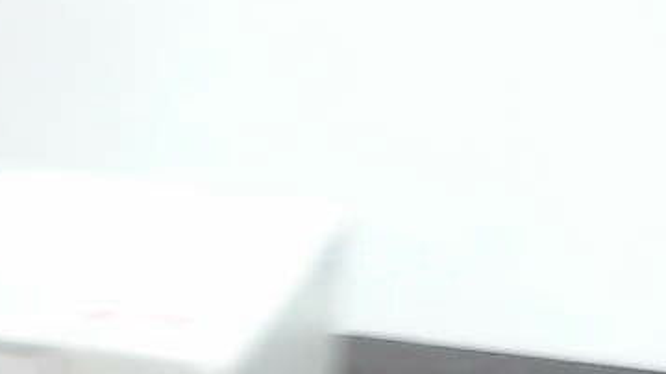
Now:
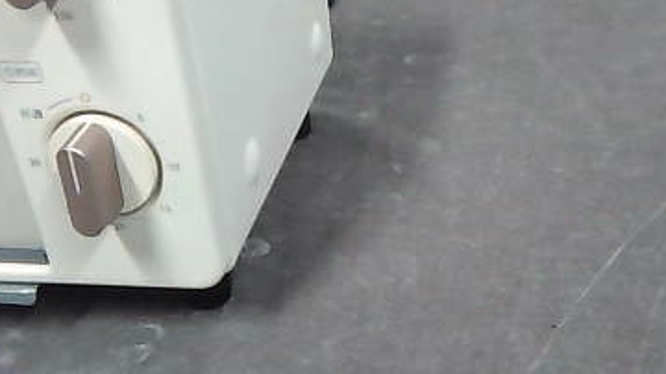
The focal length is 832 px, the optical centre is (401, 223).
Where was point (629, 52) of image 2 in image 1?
out of view
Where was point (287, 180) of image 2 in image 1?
out of view
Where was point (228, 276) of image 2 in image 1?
out of view
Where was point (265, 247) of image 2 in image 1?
out of view
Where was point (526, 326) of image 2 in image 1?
out of view
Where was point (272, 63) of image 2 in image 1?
out of view
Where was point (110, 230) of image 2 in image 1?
out of view
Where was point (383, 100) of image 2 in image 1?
out of view
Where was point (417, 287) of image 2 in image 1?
out of view
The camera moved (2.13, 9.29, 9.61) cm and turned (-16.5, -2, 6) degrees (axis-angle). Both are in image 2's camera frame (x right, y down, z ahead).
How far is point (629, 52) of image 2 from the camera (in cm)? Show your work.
In image 1: out of view, so can't triangulate
Depth ≈ 54.2 cm
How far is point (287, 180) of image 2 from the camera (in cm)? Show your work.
In image 1: out of view, so can't triangulate
Depth ≈ 41.7 cm
